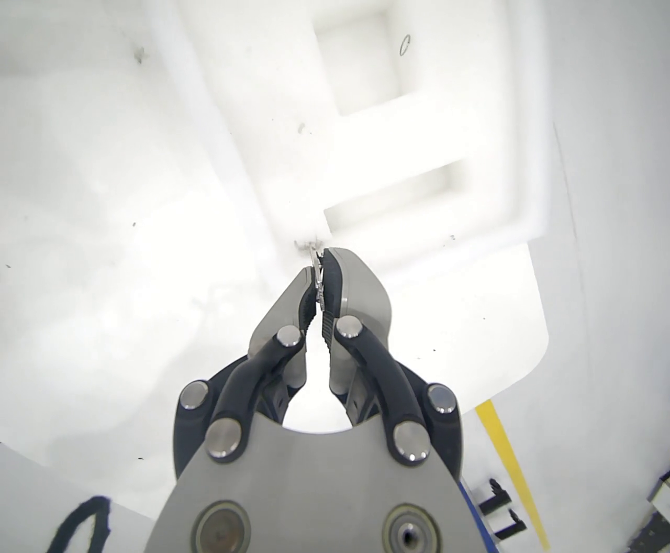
Which of pixel column 297, row 327 and pixel column 115, row 147 is at the greater distance from the camera? -> pixel column 115, row 147
Find which of pixel column 478, row 72 and pixel column 148, row 341 lies farther from the camera. -> pixel column 148, row 341
Distance of pixel column 477, row 212 from the lens (metres)? -> about 0.173 meters
How far back from the lens is pixel column 288, row 434 (metres)? -> about 0.059 meters
At what distance from the camera does pixel column 560, row 341 appear (metres)? -> about 1.213 meters
